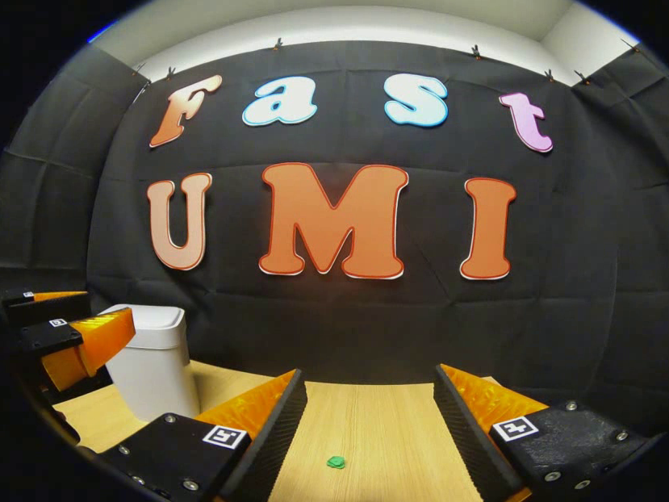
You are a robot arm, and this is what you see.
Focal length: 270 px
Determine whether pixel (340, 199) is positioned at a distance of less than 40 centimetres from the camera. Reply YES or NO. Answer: NO
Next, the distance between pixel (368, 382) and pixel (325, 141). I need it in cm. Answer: Close to 80.3 centimetres.
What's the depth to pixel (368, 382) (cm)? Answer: I'd say 68.4 centimetres.
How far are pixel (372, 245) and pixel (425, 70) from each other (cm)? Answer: ~71.9 centimetres
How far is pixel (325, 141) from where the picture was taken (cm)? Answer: The camera is 65.1 centimetres from pixel (325, 141).
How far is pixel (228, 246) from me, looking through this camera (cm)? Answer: 66.7 centimetres.
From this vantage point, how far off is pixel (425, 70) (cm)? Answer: Somewhere near 63.1 centimetres.
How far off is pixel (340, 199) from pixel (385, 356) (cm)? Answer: 50.9 centimetres
